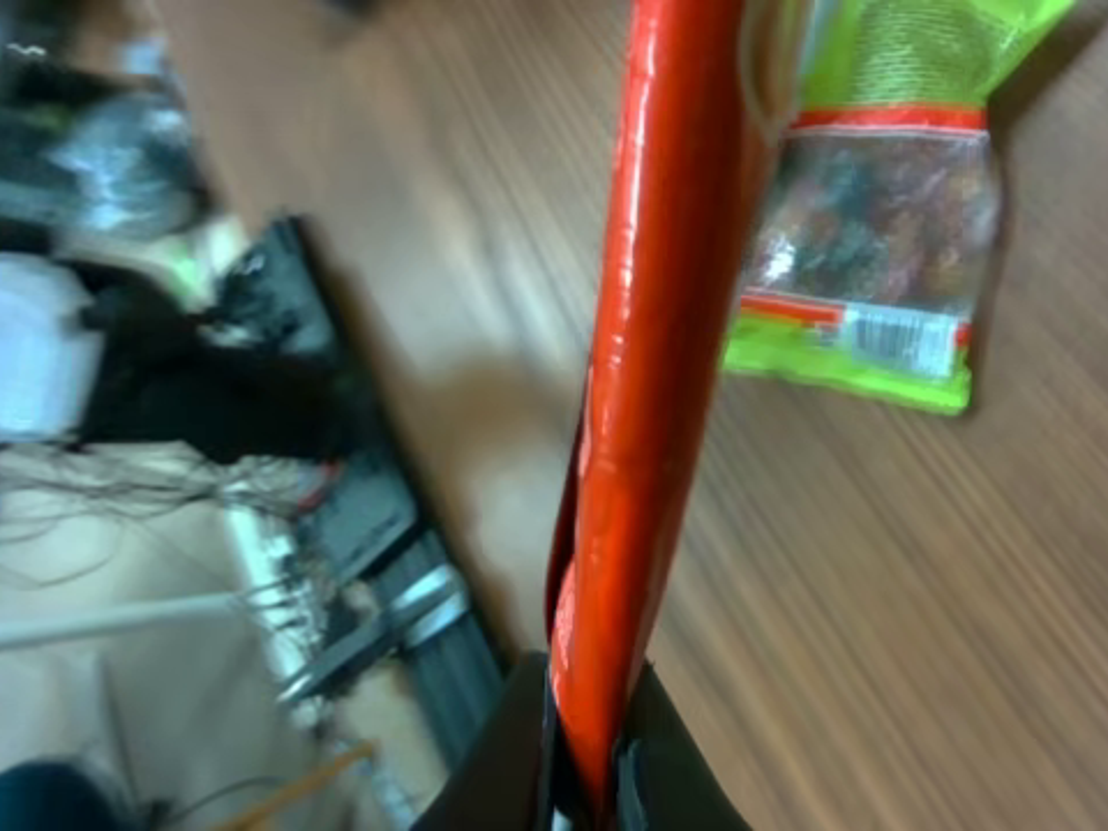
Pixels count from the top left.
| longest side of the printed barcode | 3.8 cm |
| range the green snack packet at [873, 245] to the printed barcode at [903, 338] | 3.6 cm |
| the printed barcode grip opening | 2.2 cm |
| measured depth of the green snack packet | 27.5 cm |
